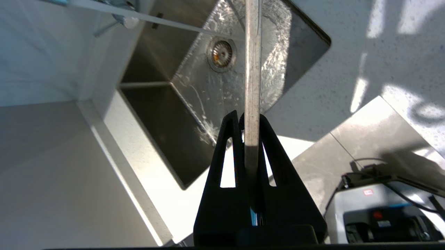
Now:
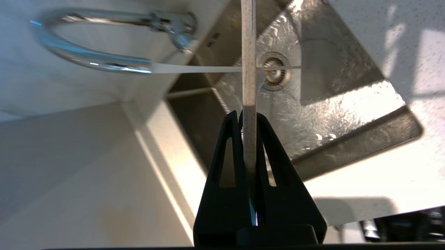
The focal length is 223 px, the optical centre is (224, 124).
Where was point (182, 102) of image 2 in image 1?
[138, 93]
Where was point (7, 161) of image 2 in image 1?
out of view
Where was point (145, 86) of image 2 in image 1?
[99, 80]
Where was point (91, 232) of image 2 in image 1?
[32, 230]
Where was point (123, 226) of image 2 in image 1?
[73, 223]
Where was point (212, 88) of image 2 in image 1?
[169, 82]
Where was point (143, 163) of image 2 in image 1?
[99, 160]
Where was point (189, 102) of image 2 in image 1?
[145, 94]
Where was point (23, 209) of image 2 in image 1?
out of view
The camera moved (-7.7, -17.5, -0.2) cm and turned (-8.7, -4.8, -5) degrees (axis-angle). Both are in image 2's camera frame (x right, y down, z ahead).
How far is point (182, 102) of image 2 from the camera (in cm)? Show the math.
In image 1: (138, 93)
Lens distortion: small
Corrected for the turn = (138, 93) rotated by (8.7, 4.8, 5) degrees = (161, 52)
Parallax in y = 52 - 102 = -50 px
Pixels from centre = 52 - 124 = -72 px
Depth = (focal length * move down - pixels from centre * move ahead) / parallax = (223 * (-17.5) - (-72) * (-0.2)) / (-50) = (-3902.5 - 14.4) / (-50) = -3916.9 / (-50) = 78.3 cm
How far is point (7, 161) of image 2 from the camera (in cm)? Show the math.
In image 1: out of view, so can't triangulate
Estimated depth: about 60.7 cm
